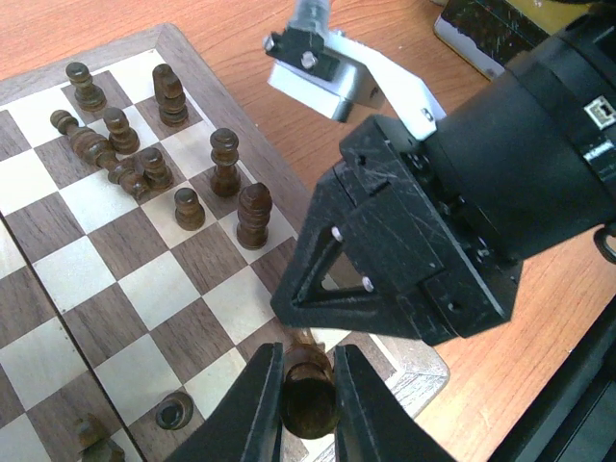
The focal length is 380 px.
> How much farther from the viewer is pixel (171, 335) than pixel (274, 77)?
1.4 inches.
> Guess how far pixel (583, 373) is from the lens.
9.5 inches.
> Of pixel (588, 317) and pixel (202, 268), which sits deeper in the scene?
Pixel (588, 317).
> As seen in the photo, which lies farther from the camera: pixel (155, 35) or pixel (73, 191)?
Pixel (155, 35).
> If you stretched a string from pixel (583, 373) straight to pixel (73, 191), how long would it be?
12.9 inches.
